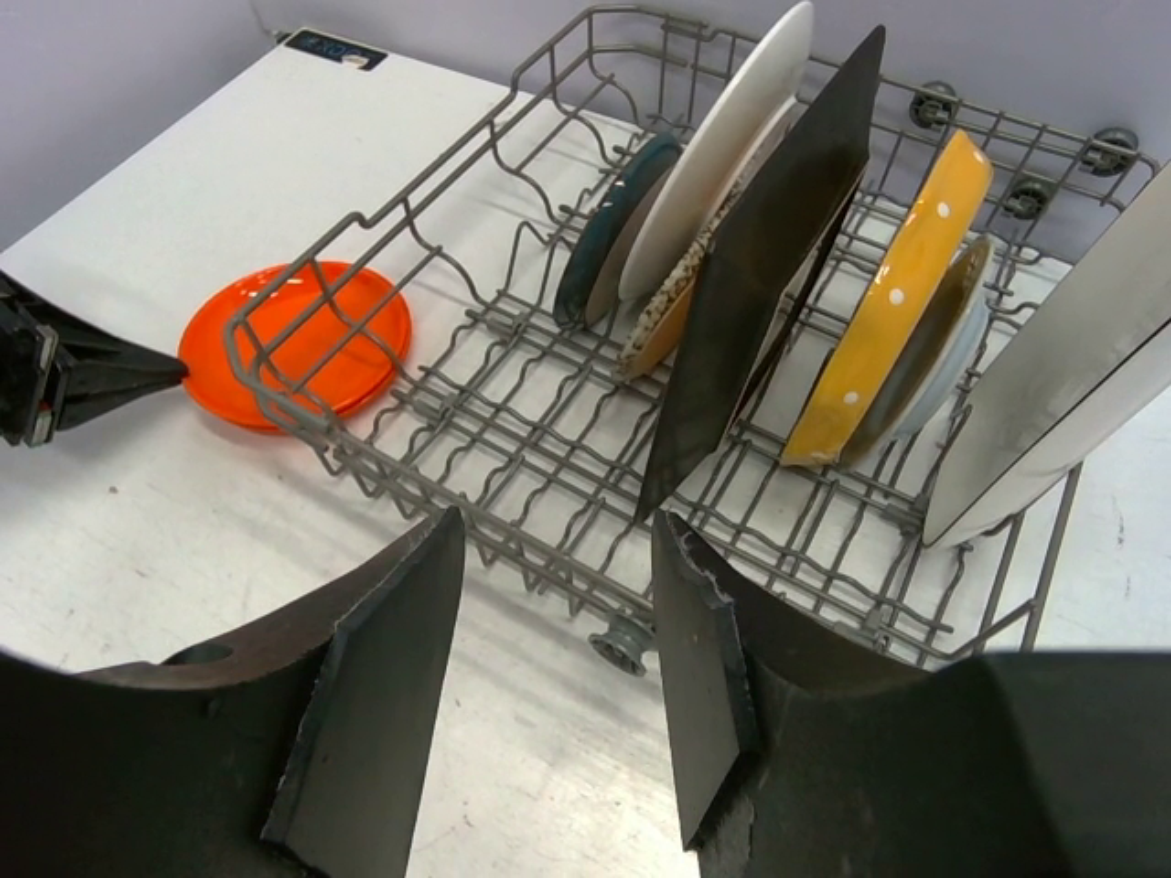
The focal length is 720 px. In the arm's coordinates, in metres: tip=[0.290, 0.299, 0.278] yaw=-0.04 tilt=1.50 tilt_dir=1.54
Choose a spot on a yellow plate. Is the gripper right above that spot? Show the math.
Yellow plate: pixel (948, 200)
Spot straight below the gripper: (592, 773)
Offset right in the picture ≈ 0.159 m
Offset up in the picture ≈ 0.194 m
Picture right, in the arm's axes = (cos(yaw), sin(yaw)) = (cos(-0.04), sin(-0.04)) = (0.999, -0.040)
Picture up, in the arm's axes = (-sin(yaw), cos(yaw)) = (0.040, 0.999)
Move = offset right * picture right + offset up * picture up = 0.159 * (0.999, -0.040) + 0.194 * (0.040, 0.999) = (0.167, 0.187) m
Target = tip + move = (0.290, 0.299) + (0.167, 0.187) = (0.457, 0.486) m
Length of the move = sqrt(0.167^2 + 0.187^2) = 0.251 m
Lined up (within 0.02 m)? 0.251 >= 0.02, so no
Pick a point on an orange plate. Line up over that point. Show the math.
Orange plate: pixel (359, 370)
Spot straight below the gripper: (592, 773)
Offset right in the picture ≈ -0.159 m
Offset up in the picture ≈ 0.250 m
Picture right, in the arm's axes = (cos(yaw), sin(yaw)) = (cos(-0.04), sin(-0.04)) = (0.999, -0.040)
Picture up, in the arm's axes = (-sin(yaw), cos(yaw)) = (0.040, 0.999)
Move = offset right * picture right + offset up * picture up = -0.159 * (0.999, -0.040) + 0.250 * (0.040, 0.999) = (-0.149, 0.256) m
Target = tip + move = (0.290, 0.299) + (-0.149, 0.256) = (0.141, 0.555) m
Length of the move = sqrt((-0.149)^2 + 0.256^2) = 0.296 m
Already lined up (within 0.02 m)? 0.296 >= 0.02, so no
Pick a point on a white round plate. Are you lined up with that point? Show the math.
White round plate: pixel (758, 92)
Spot straight below the gripper: (592, 773)
Offset right in the picture ≈ 0.089 m
Offset up in the picture ≈ 0.290 m
Picture right, in the arm's axes = (cos(yaw), sin(yaw)) = (cos(-0.04), sin(-0.04)) = (0.999, -0.040)
Picture up, in the arm's axes = (-sin(yaw), cos(yaw)) = (0.040, 0.999)
Move = offset right * picture right + offset up * picture up = 0.089 * (0.999, -0.040) + 0.290 * (0.040, 0.999) = (0.101, 0.286) m
Target = tip + move = (0.290, 0.299) + (0.101, 0.286) = (0.391, 0.585) m
Length of the move = sqrt(0.101^2 + 0.286^2) = 0.303 m
Lined up (within 0.02 m)? 0.303 >= 0.02, so no
